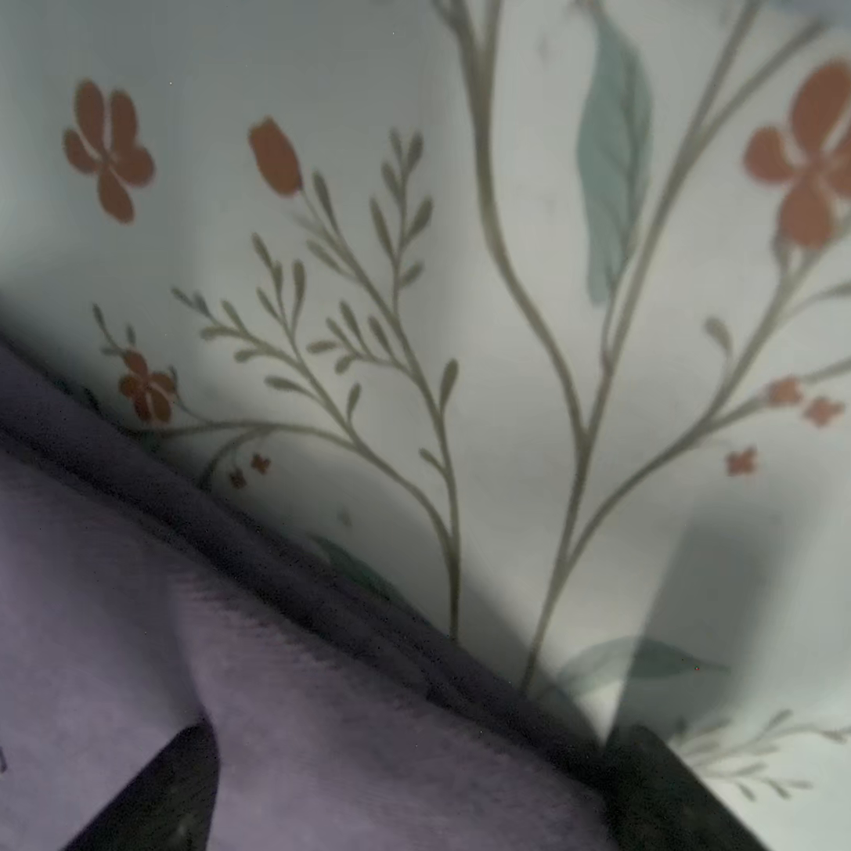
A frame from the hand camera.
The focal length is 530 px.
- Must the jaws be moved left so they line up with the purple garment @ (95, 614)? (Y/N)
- Y
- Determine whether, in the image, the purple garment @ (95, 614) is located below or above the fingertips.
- above
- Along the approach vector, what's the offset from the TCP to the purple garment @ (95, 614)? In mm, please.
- 16 mm
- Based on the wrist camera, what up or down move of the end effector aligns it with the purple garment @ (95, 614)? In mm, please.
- up 18 mm
